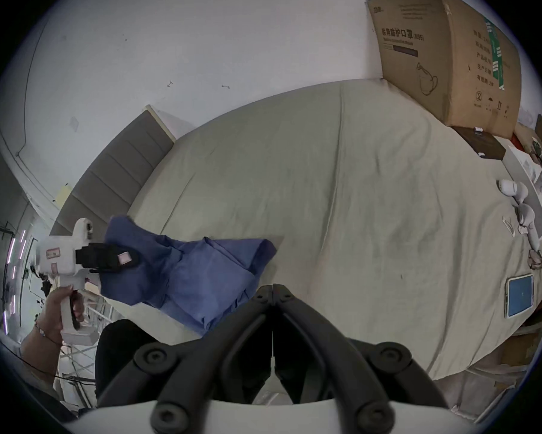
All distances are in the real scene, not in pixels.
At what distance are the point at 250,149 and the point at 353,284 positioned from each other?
0.486m

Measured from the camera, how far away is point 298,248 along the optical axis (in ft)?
0.923

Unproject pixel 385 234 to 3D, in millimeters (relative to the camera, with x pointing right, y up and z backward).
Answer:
(185, -29, -236)

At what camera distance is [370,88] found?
21.90 inches

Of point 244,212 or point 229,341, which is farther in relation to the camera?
point 244,212

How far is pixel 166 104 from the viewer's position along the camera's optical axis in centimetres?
89.6

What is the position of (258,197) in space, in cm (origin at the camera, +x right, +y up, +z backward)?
(-2.9, 4.5, -38.6)

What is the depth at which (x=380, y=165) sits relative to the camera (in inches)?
12.20

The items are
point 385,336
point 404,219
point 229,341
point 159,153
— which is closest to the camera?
point 229,341

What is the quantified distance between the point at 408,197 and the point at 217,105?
45.47 inches

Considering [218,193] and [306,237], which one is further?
[218,193]

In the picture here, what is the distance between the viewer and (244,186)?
0.429 meters

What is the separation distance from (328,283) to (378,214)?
14.9 cm

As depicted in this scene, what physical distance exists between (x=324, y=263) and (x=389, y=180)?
213 mm

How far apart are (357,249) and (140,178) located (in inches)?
45.84

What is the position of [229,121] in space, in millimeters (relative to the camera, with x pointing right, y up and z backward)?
(-227, 521, -816)

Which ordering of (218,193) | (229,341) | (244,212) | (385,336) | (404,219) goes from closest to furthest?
1. (229,341)
2. (385,336)
3. (404,219)
4. (244,212)
5. (218,193)

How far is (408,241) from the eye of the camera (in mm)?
213

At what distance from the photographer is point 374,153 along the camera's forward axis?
13.13 inches

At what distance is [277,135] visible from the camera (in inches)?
20.43

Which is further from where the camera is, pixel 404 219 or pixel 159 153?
pixel 159 153

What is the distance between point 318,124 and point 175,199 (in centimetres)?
55.0

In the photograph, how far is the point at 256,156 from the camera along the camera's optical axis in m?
0.487
